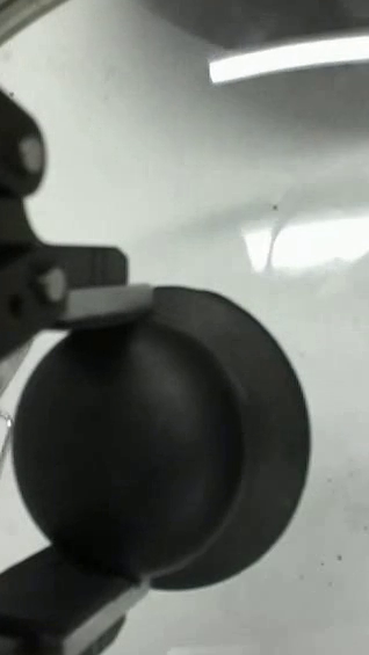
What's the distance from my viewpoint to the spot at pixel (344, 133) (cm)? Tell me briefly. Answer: 34 cm.
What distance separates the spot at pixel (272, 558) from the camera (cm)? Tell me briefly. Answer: Estimated at 32 cm.
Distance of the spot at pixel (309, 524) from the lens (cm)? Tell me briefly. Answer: Depth: 32 cm.
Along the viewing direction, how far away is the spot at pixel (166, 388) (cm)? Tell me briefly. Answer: About 15 cm.
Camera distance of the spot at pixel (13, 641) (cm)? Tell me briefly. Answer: 13 cm from the camera.
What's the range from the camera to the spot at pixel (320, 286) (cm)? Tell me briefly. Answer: Roughly 33 cm from the viewpoint.
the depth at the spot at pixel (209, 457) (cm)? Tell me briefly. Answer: Maybe 15 cm.
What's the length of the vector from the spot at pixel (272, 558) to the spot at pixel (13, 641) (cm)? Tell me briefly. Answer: About 20 cm.
